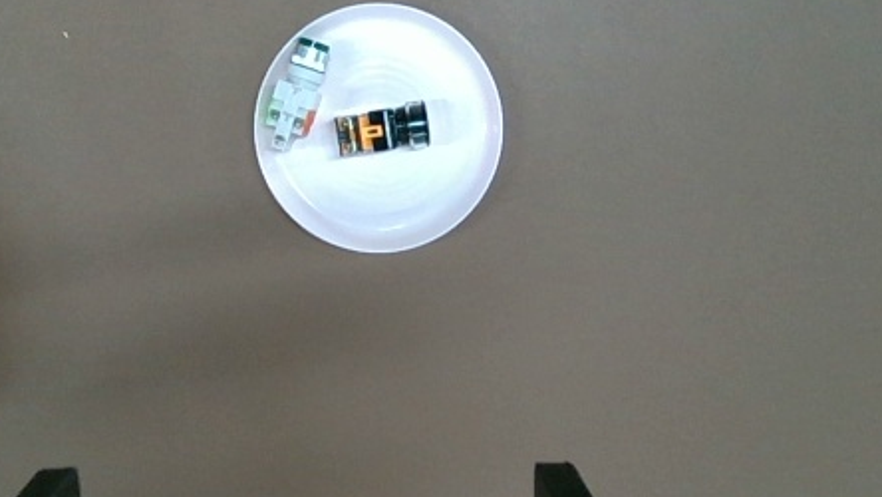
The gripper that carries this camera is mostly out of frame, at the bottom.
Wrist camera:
The remaining forward travel before the fingers are even with the orange switch at (384, 130) is 16 inches.
The Euclidean distance from the gripper fingertips to the pink plate at (384, 217) is 17 inches.
Relative to the gripper, the orange switch at (384, 130) is on the right.
